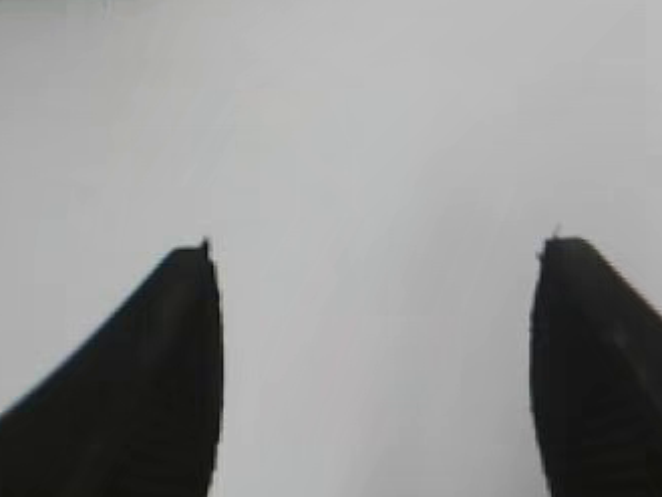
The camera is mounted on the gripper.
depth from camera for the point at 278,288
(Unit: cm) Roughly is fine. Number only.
35

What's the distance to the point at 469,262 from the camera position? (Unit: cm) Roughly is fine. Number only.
35

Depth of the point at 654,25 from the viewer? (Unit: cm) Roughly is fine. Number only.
38

